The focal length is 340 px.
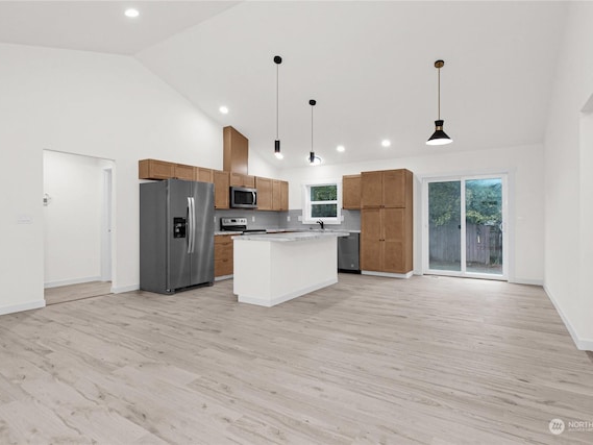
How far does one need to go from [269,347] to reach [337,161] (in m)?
5.56

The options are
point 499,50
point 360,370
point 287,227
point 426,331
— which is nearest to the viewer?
point 360,370

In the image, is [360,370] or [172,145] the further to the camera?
[172,145]

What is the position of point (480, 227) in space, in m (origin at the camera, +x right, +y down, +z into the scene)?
(3.50, 0.10, 6.40)

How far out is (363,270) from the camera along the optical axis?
703 centimetres

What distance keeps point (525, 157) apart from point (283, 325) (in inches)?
209

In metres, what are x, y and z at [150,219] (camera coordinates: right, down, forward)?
(-2.30, -0.05, 5.24)

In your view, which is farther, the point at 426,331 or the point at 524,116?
the point at 524,116

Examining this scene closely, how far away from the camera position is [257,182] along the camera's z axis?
751cm

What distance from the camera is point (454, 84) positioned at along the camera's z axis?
15.7 feet

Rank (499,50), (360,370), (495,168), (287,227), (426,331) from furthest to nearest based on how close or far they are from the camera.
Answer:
(287,227) → (495,168) → (499,50) → (426,331) → (360,370)

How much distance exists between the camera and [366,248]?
6958mm

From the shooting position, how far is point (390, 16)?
12.8 ft

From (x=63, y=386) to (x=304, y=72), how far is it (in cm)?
470

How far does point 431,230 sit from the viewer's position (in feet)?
22.8

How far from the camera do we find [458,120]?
5547 mm

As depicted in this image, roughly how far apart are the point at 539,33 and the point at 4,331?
6.53 meters

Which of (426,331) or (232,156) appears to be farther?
(232,156)

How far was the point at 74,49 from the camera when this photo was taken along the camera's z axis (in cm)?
458

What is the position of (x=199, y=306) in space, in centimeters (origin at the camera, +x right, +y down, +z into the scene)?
(-125, 109, 431)

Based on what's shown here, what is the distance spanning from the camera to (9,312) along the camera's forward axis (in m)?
4.02

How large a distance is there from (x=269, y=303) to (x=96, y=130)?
3567 mm

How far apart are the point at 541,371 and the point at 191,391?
251 cm
